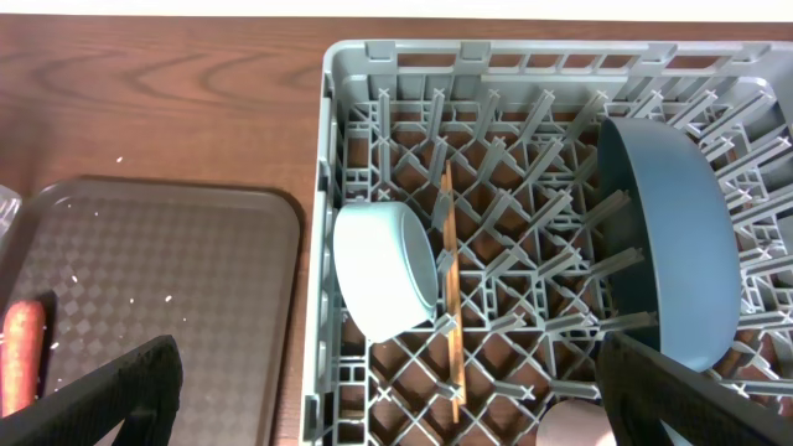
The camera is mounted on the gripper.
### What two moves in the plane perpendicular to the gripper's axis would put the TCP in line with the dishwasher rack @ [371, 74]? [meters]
Left: 0.026 meters / up: 0.034 meters

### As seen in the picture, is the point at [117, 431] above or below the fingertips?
Below

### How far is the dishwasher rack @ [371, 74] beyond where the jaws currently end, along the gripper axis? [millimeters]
~384 millimeters

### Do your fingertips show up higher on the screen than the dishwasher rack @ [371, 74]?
No

